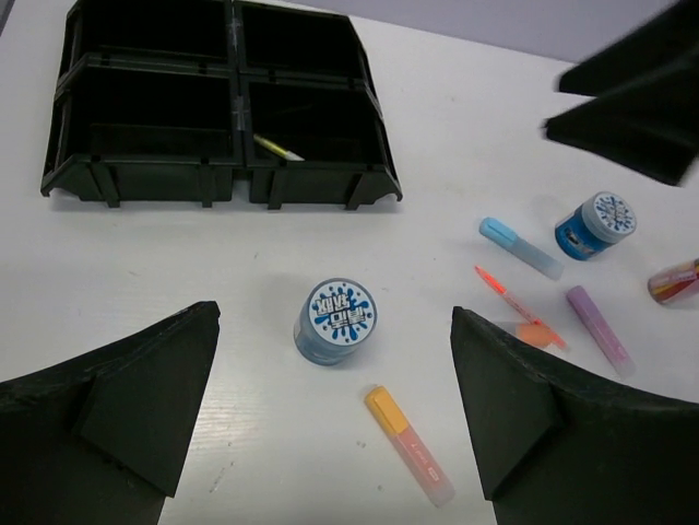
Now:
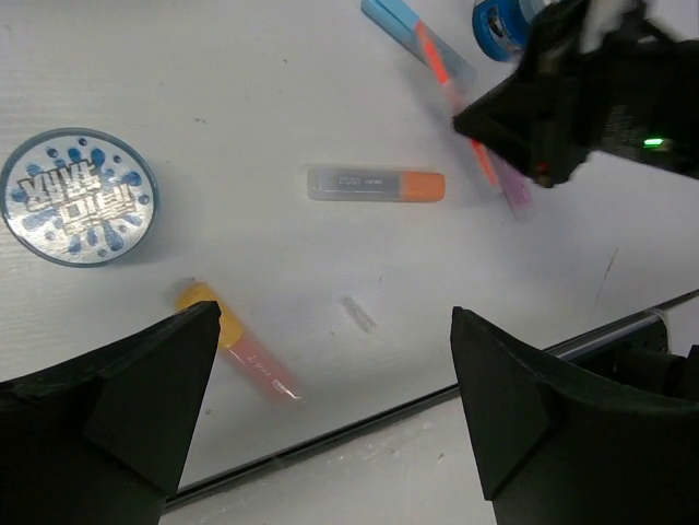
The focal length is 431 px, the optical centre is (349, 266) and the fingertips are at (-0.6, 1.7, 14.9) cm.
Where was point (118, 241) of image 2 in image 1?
[355, 335]
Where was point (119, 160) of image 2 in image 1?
[359, 294]
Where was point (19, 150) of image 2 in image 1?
[318, 286]
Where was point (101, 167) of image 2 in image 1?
[350, 297]
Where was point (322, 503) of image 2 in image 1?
out of view
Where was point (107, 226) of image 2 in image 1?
[350, 327]
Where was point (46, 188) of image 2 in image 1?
[326, 305]
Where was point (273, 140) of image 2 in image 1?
[428, 304]
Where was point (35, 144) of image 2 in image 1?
[324, 284]
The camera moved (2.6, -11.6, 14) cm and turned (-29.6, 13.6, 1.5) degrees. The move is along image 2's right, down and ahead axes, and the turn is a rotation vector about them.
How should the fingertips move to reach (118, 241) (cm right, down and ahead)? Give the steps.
In image 1: (355, 335)
Lens distortion: small
With the camera's turn undone = (355, 335) rotated by (29.6, -13.6, -1.5) degrees = (245, 104)
Parallax in y = 104 - 241 = -137 px
Pixels from centre = 104 - 266 = -162 px
Depth = (focal length * move down - pixels from centre * move ahead) / parallax = (431 * (-11.6) - (-162) * 14) / (-137) = (-4999.6 - (-2268)) / (-137) = -2731.6 / (-137) = 19.9 cm
Right of the camera = (x - centre x) * depth / focal length = (118 - 349) * 19.9 / 431 = -10.7 cm
Down from the camera = (y - centre y) * depth / focal length = (241 - 266) * 19.9 / 431 = -1.2 cm
Offset = (right, down, depth) - fingertips = (-10.7, -1.2, 19.9) - (-0.6, 1.7, 14.9) = (-10.1, -2.9, 5.0) cm
Is that point where the fingertips would close? no
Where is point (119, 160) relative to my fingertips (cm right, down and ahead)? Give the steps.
In image 1: (359, 294)
Lens distortion: small
With the camera's turn undone = (359, 294) rotated by (29.6, -13.6, -1.5) degrees = (246, 55)
Parallax in x = 246 - 119 = 127 px
Pixels from centre = 246 - 349 = -103 px
Depth = (focal length * move right - pixels from centre * move ahead) / parallax = (431 * 2.6 - (-103) * 14) / 127 = (1120.6 - (-1442)) / 127 = 2562.6 / 127 = 20.2 cm
Right of the camera = (x - centre x) * depth / focal length = (119 - 349) * 20.2 / 431 = -10.8 cm
Down from the camera = (y - centre y) * depth / focal length = (160 - 266) * 20.2 / 431 = -5.0 cm
Offset = (right, down, depth) - fingertips = (-10.8, -5.0, 20.2) - (-0.6, 1.7, 14.9) = (-10.2, -6.7, 5.3) cm
Is that point where the fingertips would close? no
